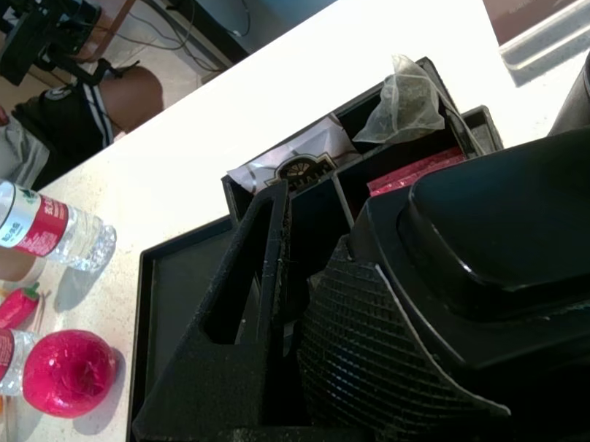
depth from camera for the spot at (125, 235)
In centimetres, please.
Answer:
It's about 56.4 centimetres away.
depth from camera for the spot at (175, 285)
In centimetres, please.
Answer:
It's about 47.4 centimetres away.
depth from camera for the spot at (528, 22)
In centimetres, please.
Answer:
It's about 35.8 centimetres away.
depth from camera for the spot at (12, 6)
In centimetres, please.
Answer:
It's about 108.5 centimetres away.
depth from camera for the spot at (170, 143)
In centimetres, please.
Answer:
It's about 59.3 centimetres away.
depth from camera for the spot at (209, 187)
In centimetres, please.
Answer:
It's about 51.6 centimetres away.
